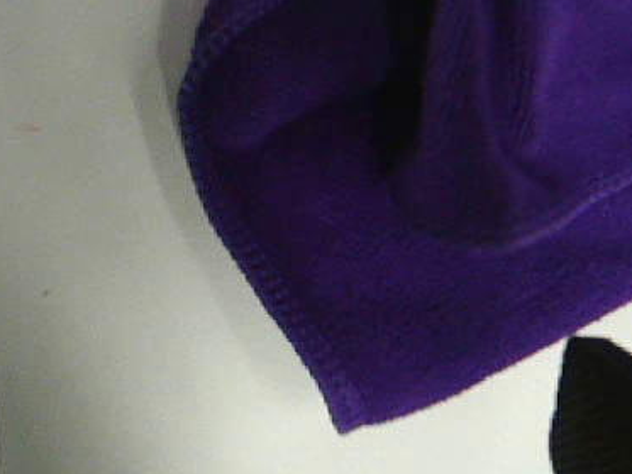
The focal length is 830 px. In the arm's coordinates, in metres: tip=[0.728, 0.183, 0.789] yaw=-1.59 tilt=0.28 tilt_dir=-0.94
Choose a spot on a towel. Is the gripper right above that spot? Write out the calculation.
Towel: pixel (502, 85)
Where the gripper would land: (208, 277)
Gap right in the picture ≈ 0.055 m
Gap up in the picture ≈ 0.041 m
Picture right, in the arm's axes = (cos(yaw), sin(yaw)) = (cos(-1.59), sin(-1.59)) = (-0.019, -1.000)
Picture up, in the arm's axes = (-sin(yaw), cos(yaw)) = (1.000, -0.019)
Move = gap right * picture right + gap up * picture up = 0.055 * (-0.019, -1.000) + 0.041 * (1.000, -0.019) = (0.040, -0.056) m
Target = tip + move = (0.728, 0.183) + (0.040, -0.056) = (0.768, 0.127) m
Length of the move = sqrt(0.040^2 + (-0.056)^2) = 0.069 m
Lined up (within 0.02 m)? 0.069 >= 0.02, so no
